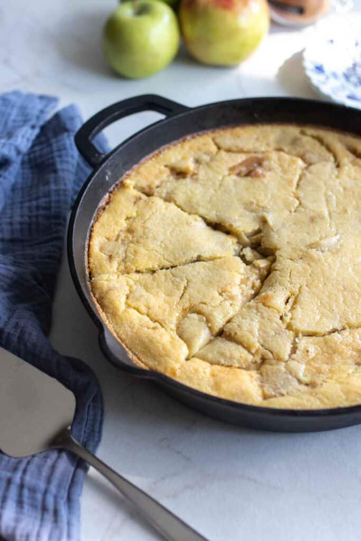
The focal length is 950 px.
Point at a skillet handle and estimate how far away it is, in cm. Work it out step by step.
Position in the image: (117, 114)
Opposite edges: (75, 143), (170, 99)
Apparent size = sqrt((170 - 75)^2 + (143 - 99)^2) = 105 px
Real size ≈ 8.7 cm
Distance from the camera = focal length * real size / apparent size = 950 * 8.7 / 105 = 78.7 cm
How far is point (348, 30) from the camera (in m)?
0.97
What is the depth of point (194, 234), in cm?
75.2
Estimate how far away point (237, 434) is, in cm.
67.3
